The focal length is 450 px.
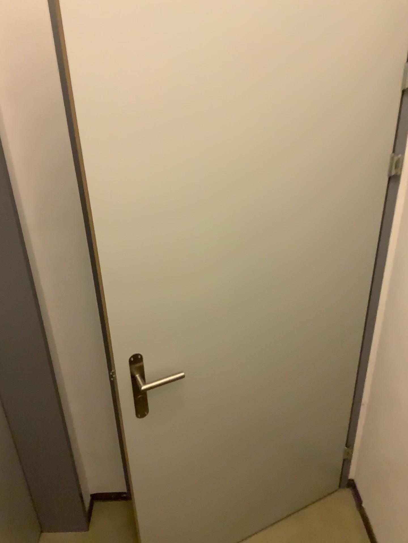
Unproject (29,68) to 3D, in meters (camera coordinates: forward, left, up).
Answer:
(1.22, 0.47, 0.54)

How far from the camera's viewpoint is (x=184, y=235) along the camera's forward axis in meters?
1.15

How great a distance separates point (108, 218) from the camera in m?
1.03

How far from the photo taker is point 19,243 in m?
1.33

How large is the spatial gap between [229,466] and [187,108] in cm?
125

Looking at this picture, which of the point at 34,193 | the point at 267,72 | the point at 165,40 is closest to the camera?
the point at 165,40

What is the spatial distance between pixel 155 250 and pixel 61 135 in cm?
49

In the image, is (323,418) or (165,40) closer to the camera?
(165,40)

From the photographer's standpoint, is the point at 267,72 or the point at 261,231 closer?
the point at 267,72

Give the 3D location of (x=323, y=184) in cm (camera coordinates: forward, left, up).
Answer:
(129, -34, 23)

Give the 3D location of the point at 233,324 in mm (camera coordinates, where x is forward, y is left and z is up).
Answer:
(1345, -92, -177)

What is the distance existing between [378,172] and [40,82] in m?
1.02

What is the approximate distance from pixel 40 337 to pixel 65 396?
0.36 metres

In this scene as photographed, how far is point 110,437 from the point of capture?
6.10ft

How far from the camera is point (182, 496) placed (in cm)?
157

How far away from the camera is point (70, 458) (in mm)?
1712

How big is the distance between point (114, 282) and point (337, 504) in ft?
5.15

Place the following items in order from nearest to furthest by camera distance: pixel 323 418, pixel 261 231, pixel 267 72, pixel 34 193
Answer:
pixel 267 72 → pixel 261 231 → pixel 34 193 → pixel 323 418

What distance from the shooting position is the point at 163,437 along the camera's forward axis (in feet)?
4.63

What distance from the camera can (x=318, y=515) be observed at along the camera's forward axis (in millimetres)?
1937

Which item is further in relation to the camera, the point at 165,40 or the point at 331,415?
the point at 331,415

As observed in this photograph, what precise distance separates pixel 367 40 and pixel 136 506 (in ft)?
5.11

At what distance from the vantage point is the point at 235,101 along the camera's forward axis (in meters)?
1.06
